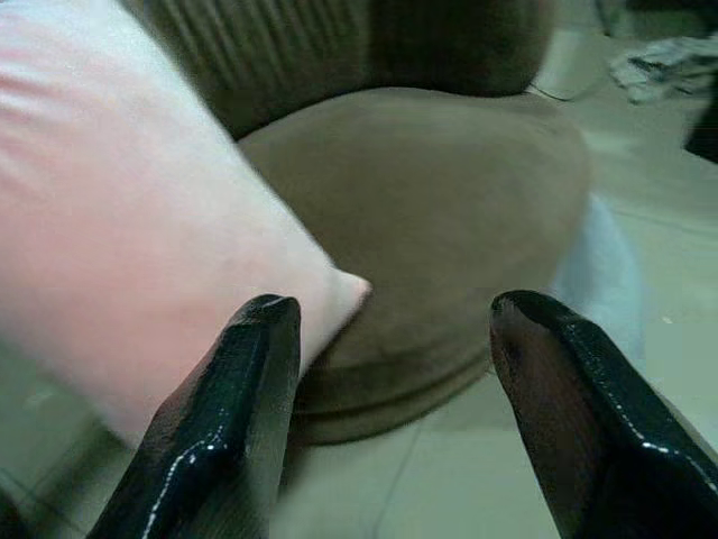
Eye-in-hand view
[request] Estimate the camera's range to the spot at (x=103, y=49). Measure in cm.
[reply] 32.5 centimeters.
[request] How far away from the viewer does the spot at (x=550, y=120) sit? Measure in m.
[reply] 0.771 meters.
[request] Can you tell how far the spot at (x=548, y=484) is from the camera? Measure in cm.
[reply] 7.9 centimeters.
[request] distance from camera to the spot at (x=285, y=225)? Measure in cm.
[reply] 41.7 centimeters.
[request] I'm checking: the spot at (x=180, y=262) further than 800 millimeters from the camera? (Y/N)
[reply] N.
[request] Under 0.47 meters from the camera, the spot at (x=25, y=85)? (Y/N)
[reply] Y.
